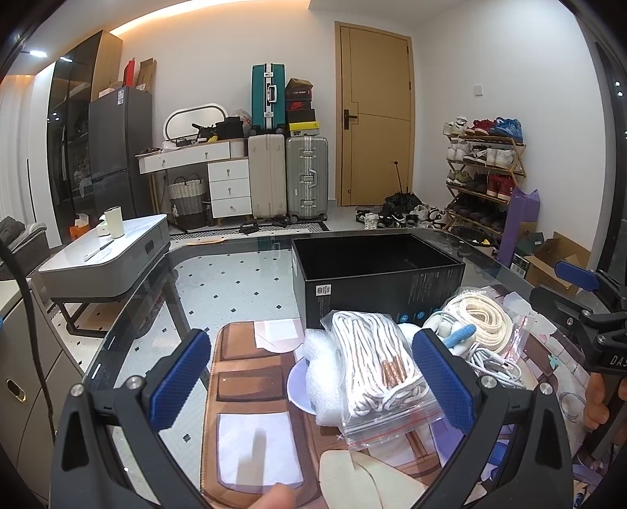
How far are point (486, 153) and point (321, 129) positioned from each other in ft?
5.08

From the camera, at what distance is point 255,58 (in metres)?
1.67

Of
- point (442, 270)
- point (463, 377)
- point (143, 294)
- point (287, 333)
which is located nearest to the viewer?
point (463, 377)

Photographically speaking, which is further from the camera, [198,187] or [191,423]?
[198,187]

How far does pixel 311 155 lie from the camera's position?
1.78 m

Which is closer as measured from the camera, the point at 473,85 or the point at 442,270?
the point at 442,270

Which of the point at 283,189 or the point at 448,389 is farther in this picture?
the point at 283,189

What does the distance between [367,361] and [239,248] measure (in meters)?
0.41

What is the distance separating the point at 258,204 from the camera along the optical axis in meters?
1.91

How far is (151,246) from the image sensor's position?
90.0cm

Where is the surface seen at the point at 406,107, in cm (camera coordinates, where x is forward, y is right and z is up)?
(212.6, 103.6, 168.4)

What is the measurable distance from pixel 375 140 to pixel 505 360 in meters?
2.55

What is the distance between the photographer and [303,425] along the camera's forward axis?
147mm

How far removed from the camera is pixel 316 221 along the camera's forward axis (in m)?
2.03

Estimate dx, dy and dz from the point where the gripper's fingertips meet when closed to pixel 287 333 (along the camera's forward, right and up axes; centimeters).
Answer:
(11.1, -2.6, -4.2)

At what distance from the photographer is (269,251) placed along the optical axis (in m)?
0.50

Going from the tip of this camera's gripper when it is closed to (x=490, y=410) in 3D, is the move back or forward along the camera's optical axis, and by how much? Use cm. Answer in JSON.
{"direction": "back", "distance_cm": 8.5}

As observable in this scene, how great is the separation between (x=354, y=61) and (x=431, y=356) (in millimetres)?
2748

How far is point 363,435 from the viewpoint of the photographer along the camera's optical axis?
11.0cm

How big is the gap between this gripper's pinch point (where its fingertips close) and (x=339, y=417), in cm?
6.7

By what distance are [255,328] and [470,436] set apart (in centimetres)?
23.3

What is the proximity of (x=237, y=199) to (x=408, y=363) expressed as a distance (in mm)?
1939

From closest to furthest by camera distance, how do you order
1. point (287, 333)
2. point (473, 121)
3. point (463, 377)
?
point (463, 377)
point (287, 333)
point (473, 121)

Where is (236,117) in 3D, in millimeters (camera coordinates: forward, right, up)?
(1648, -619, 1168)

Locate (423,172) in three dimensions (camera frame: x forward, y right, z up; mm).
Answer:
(2296, 1206, 953)

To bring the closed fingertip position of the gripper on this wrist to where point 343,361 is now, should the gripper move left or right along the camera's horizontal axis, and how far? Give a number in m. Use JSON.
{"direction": "right", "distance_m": 0.021}

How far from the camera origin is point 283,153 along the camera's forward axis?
1.77 m
